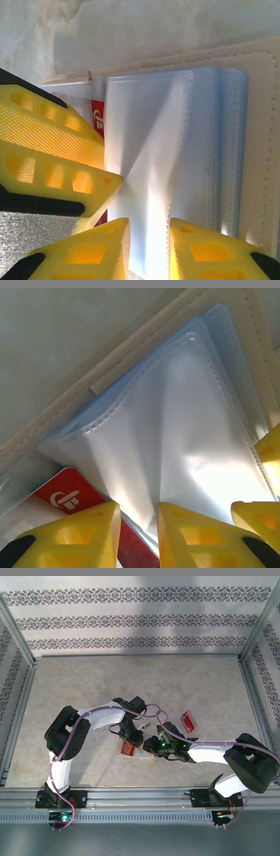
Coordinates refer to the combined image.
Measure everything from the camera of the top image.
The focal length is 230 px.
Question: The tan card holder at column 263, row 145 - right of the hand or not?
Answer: Yes.

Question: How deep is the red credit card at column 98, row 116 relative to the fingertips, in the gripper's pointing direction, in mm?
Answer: Roughly 51 millimetres.

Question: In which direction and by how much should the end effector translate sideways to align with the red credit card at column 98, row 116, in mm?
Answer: Left 27 millimetres.

